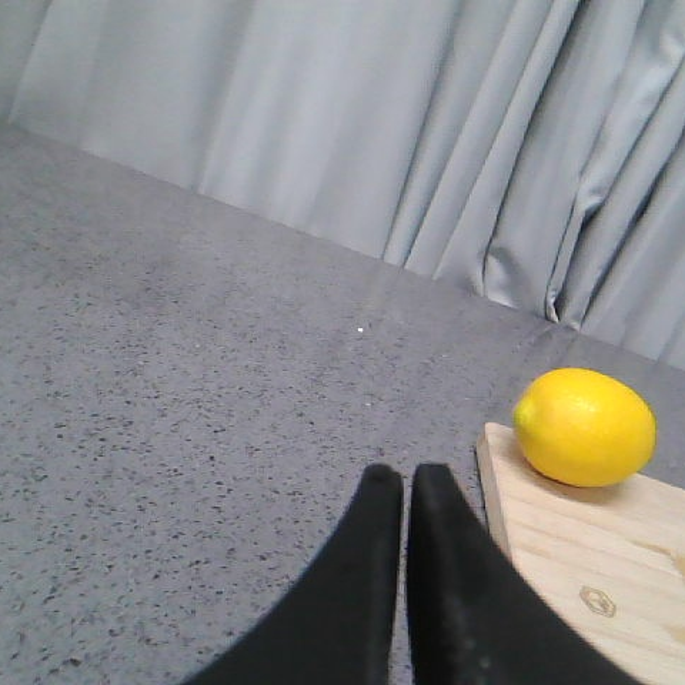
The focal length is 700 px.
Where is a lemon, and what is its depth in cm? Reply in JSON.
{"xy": [587, 425], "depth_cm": 35.8}
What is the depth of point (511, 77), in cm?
65.6
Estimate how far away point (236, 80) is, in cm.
67.7
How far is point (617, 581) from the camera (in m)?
0.34
